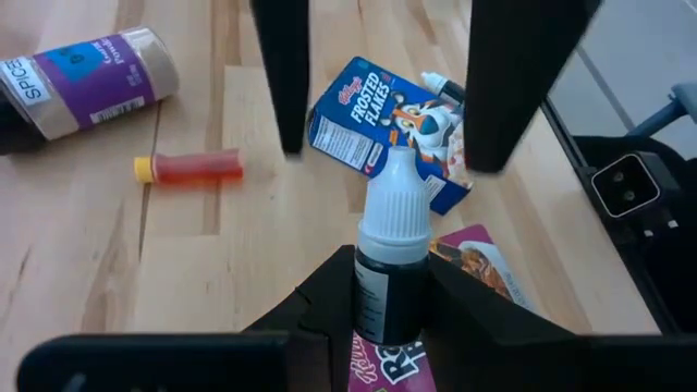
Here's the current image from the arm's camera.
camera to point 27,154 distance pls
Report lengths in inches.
9 inches.
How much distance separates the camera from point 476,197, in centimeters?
29 centimeters.
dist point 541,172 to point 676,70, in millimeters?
2879 millimeters.
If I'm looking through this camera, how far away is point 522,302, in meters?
0.21 meters.
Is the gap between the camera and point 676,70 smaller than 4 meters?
Yep.
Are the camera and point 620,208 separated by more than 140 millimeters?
Yep.
